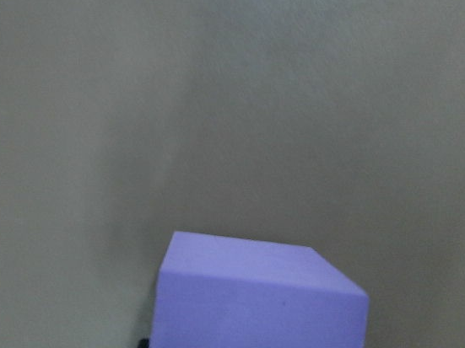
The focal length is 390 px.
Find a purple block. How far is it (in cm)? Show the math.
Pixel: (230, 292)
Opposite edges: (157, 289), (361, 289)
Span in the image = 361 - 157 = 204 px
True span: about 6.0 cm
Distance from the camera = focal length * true span / span in the image = 390 * 6.0 / 204 = 11.5 cm
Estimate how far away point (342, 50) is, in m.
0.185
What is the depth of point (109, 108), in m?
0.184
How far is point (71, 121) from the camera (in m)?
0.183
